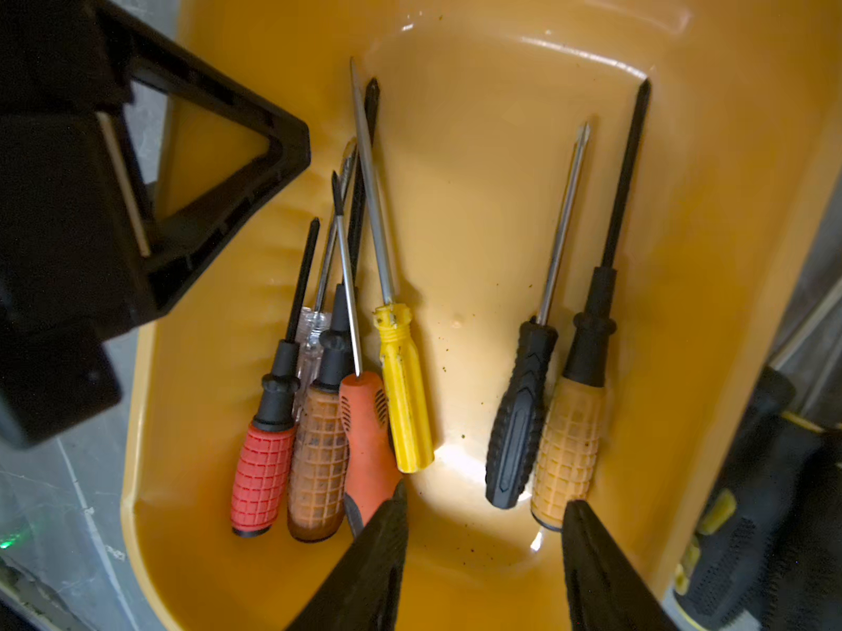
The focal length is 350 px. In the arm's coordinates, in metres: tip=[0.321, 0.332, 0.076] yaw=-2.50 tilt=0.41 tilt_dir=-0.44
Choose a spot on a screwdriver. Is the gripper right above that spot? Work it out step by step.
Screwdriver: pixel (514, 441)
Spot straight below the gripper: (497, 440)
Offset right in the picture: about 0.007 m
Offset up in the picture: about 0.001 m
Picture right, in the arm's axes = (cos(yaw), sin(yaw)) = (cos(-2.50), sin(-2.50)) = (-0.801, -0.598)
Picture up, in the arm's axes = (-sin(yaw), cos(yaw)) = (0.598, -0.801)
Move = offset right * picture right + offset up * picture up = 0.007 * (-0.801, -0.598) + 0.001 * (0.598, -0.801) = (-0.005, -0.005) m
Goal = tip + move = (0.321, 0.332) + (-0.005, -0.005) = (0.316, 0.327) m
Distance to move = sqrt((-0.005)^2 + (-0.005)^2) = 0.007 m
Lined up (within 0.02 m)? 0.007 < 0.02, so yes
